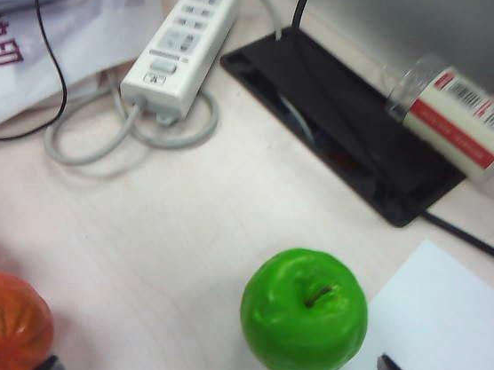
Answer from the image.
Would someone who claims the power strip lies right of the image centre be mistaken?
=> yes
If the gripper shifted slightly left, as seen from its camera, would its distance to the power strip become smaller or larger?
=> smaller
